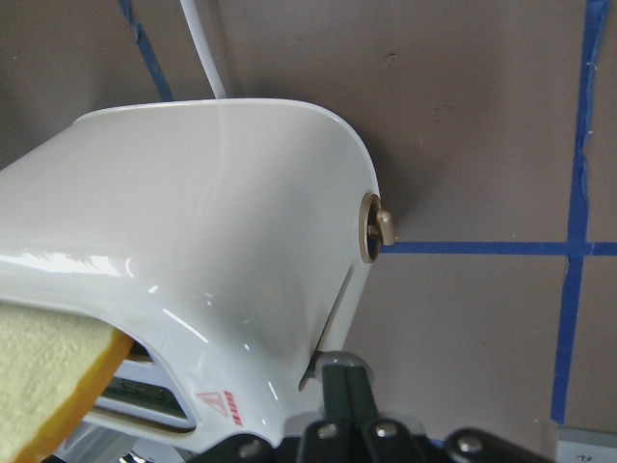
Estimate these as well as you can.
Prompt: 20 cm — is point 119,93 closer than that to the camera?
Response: No

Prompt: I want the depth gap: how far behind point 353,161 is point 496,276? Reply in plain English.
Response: Point 496,276 is farther by 5.8 cm.

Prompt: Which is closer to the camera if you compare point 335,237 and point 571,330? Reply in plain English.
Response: Going with point 335,237.

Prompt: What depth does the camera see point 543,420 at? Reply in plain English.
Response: Approximately 36.8 cm.

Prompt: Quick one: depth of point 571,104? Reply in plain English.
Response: About 21.9 cm.

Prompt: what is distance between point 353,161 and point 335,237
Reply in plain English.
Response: approx 5.0 cm

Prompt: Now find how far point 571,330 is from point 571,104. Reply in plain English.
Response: Close to 16.2 cm.

